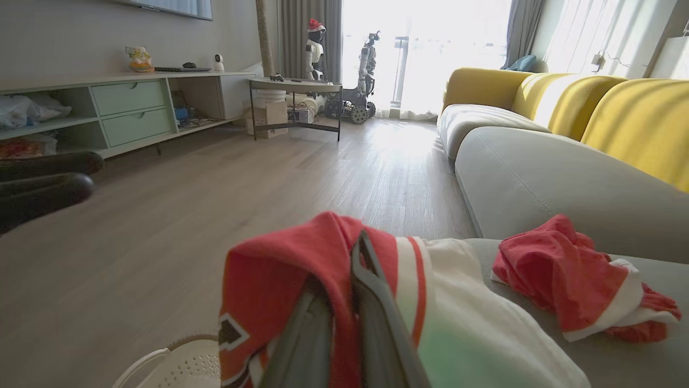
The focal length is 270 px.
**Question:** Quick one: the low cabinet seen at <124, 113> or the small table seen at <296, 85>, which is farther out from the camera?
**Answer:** small table

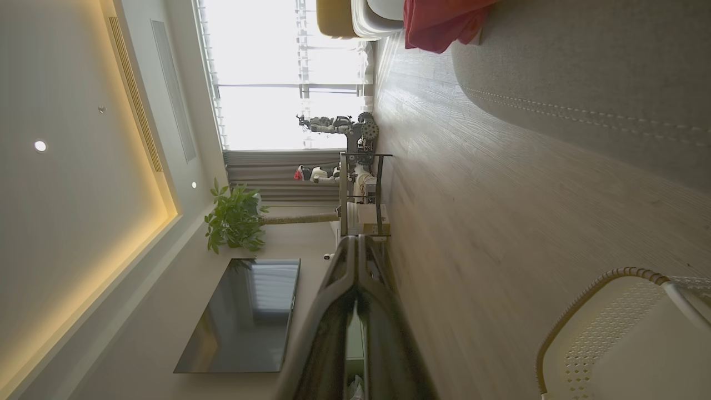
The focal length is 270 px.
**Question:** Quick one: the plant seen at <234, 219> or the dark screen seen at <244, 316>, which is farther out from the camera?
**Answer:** plant

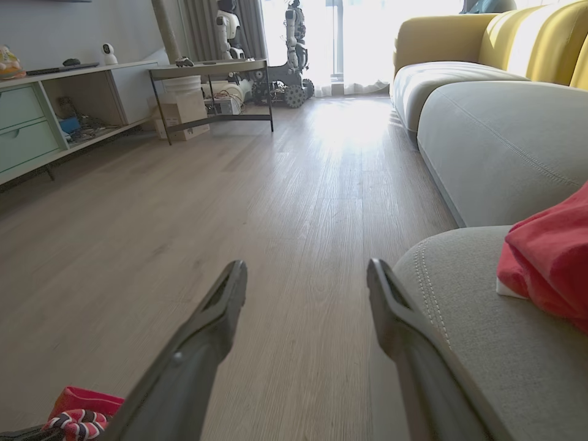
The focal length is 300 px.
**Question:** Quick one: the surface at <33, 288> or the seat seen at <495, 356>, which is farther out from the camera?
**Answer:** surface at <33, 288>

